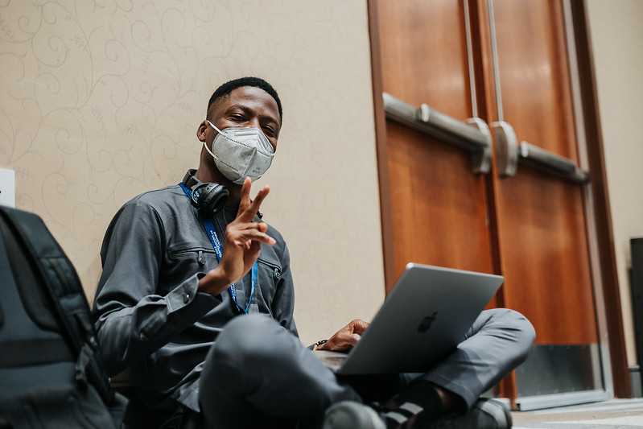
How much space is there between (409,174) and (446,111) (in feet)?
1.47

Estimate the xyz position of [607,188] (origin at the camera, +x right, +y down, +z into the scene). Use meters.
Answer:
(1.57, -0.14, 3.60)

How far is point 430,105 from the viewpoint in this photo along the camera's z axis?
282 cm

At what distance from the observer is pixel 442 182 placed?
111 inches

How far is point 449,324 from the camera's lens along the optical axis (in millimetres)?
1207

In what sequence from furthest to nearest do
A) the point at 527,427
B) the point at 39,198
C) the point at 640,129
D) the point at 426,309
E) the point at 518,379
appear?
the point at 640,129 → the point at 518,379 → the point at 527,427 → the point at 39,198 → the point at 426,309

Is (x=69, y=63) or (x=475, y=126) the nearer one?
(x=69, y=63)

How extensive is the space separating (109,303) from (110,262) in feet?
0.38

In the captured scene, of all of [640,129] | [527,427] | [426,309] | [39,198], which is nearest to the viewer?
[426,309]

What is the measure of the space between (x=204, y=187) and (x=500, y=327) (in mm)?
712

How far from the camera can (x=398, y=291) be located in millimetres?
1036

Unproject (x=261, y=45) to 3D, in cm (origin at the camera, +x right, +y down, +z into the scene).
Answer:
(-19, -53, 205)

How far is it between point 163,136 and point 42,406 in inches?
36.2

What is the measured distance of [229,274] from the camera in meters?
1.21

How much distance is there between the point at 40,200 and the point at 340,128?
1.13 meters

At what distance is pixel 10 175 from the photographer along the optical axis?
1.38m

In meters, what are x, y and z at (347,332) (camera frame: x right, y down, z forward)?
(0.06, 0.26, 1.44)

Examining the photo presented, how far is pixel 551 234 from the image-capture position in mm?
3326

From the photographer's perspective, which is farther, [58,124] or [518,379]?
[518,379]

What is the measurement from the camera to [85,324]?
1021 millimetres

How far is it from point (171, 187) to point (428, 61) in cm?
167

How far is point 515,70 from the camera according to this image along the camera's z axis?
3.30 metres

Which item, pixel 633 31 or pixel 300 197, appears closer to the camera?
pixel 300 197
